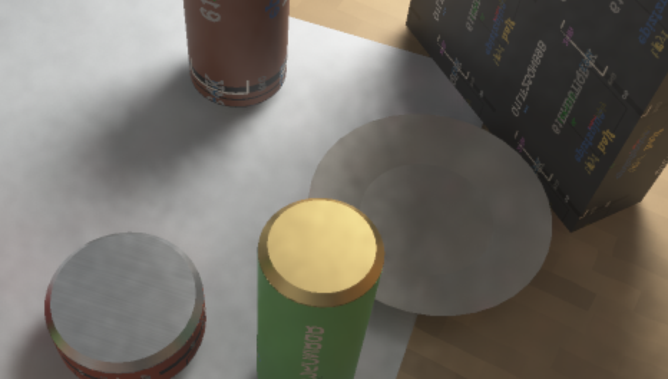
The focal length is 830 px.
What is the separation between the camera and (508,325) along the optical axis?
48.0 cm

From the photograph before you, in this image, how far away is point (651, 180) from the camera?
0.515 metres

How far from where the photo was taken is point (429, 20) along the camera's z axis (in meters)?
0.582

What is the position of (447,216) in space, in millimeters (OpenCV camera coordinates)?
(69, 17, 515)

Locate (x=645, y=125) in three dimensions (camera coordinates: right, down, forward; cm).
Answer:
(15.9, -3.2, 44.4)

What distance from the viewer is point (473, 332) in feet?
1.559

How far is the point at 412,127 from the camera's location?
542 mm

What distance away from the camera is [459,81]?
574 millimetres

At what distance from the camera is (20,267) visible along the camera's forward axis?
0.473 meters

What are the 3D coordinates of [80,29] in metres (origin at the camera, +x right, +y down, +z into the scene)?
(-0.181, -0.114, 0.588)

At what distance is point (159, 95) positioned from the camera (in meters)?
0.558

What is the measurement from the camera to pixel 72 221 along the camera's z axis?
0.495m
